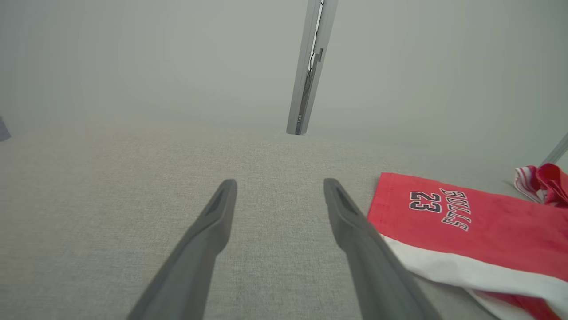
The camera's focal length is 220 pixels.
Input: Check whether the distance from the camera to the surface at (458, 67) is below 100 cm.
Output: Yes.
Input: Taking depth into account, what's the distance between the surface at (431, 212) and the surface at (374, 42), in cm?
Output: 55.1 cm.
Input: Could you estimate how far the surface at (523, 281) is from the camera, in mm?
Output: 165 mm.
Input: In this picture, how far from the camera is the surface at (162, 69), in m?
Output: 0.605 m.
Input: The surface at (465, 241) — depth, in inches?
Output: 8.1 in.
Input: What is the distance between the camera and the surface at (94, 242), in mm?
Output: 176 mm.
